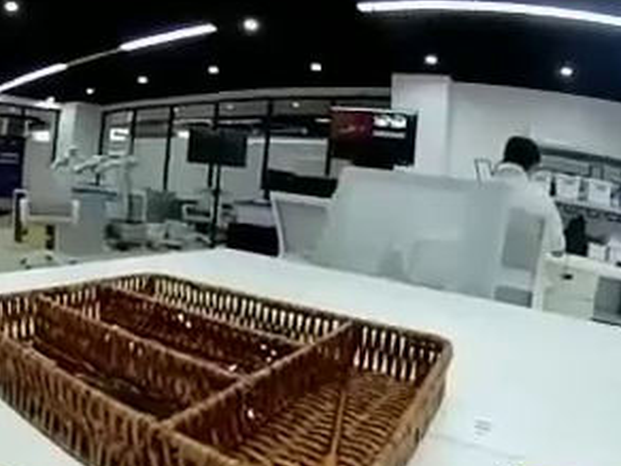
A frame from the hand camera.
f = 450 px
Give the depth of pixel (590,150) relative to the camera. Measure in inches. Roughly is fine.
180 in
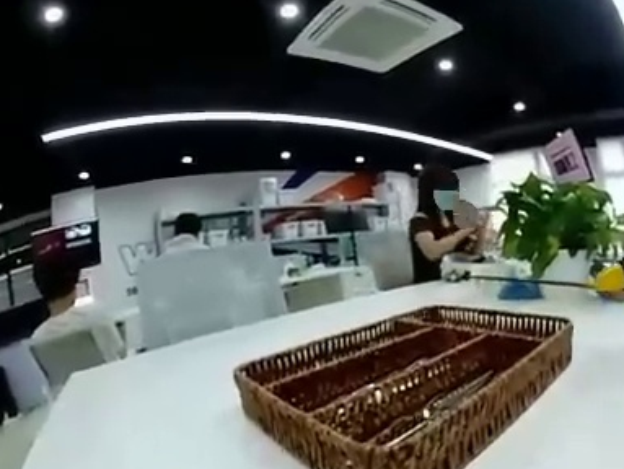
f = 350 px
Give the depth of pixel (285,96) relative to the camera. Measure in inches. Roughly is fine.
145 in
